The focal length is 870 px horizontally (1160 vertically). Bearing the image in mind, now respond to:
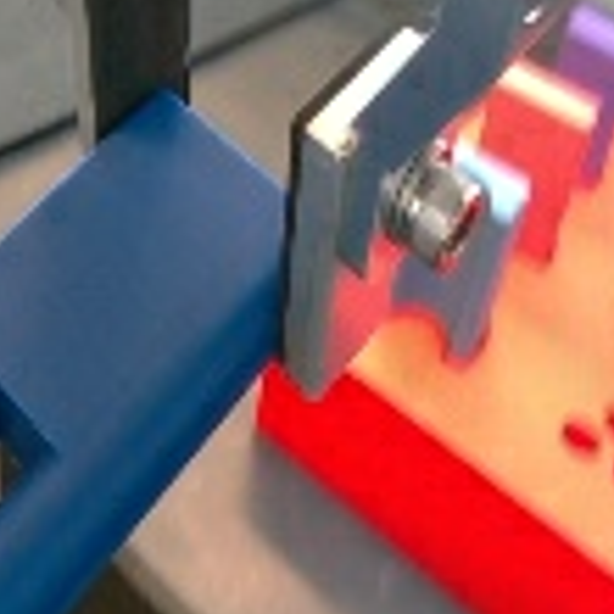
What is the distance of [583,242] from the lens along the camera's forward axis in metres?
0.408

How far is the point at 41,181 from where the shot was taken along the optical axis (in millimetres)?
448

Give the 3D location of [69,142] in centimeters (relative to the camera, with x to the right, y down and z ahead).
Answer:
(-13.1, -6.9, 47.6)

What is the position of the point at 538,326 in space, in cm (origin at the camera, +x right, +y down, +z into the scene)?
(9.1, 0.7, 36.4)

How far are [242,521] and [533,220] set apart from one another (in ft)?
0.512

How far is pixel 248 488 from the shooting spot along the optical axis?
349mm

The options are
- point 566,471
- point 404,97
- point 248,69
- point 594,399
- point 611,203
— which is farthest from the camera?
point 248,69

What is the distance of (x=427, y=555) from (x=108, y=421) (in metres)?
0.235

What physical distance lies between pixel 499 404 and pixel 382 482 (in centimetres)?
4.8

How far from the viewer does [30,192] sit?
441 millimetres

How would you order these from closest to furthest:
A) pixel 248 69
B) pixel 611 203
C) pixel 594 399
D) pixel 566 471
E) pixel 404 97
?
pixel 404 97
pixel 566 471
pixel 594 399
pixel 611 203
pixel 248 69

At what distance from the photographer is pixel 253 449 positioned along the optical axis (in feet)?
1.188

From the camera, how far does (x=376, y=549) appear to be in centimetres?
34.3

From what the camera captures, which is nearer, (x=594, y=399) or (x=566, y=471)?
(x=566, y=471)

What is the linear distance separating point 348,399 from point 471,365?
0.048 metres

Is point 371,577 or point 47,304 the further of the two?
point 371,577

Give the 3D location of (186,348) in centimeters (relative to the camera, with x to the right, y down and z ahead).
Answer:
(-1.8, 0.5, 13.0)

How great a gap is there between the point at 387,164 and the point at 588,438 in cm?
23.9

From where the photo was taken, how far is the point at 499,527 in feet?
1.024

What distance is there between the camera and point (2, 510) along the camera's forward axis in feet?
0.377

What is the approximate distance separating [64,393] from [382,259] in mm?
49

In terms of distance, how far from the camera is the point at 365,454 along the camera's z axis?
0.338 meters

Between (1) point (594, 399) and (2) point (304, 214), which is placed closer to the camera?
(2) point (304, 214)
